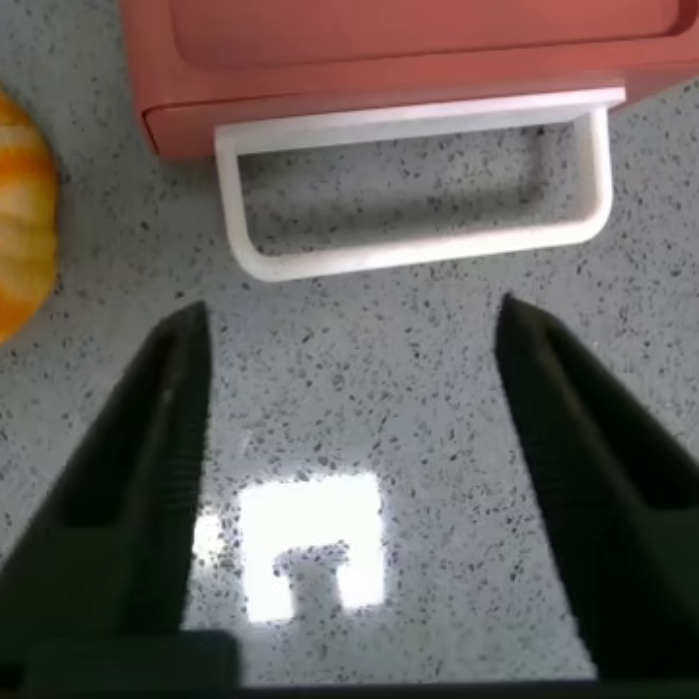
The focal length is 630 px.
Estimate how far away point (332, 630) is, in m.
0.285
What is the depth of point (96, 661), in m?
0.062
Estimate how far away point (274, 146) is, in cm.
22.4
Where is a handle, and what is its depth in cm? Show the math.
Pixel: (505, 113)
Opposite edges: (223, 206), (609, 165)
Span in the image = √((609 − 223)² + (206 − 165)²) = 388 px
True span ≈ 14.8 cm
Depth = focal length × true span ÷ span in the image = 630 × 14.8 ÷ 388 = 24.0 cm
